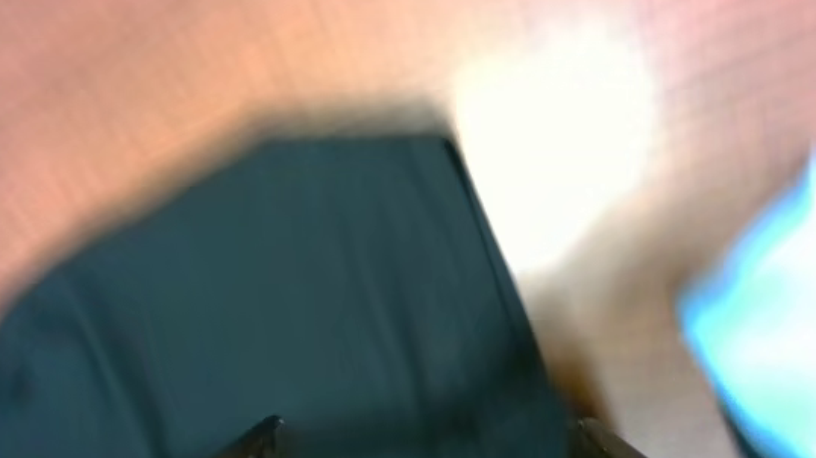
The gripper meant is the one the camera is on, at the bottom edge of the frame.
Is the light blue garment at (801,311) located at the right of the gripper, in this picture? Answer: Yes.
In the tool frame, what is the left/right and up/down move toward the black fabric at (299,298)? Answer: Left: 6.5 cm; down: 4.6 cm.
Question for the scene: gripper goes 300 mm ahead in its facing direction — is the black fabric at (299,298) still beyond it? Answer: No.
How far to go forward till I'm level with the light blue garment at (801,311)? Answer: About 7.8 cm.
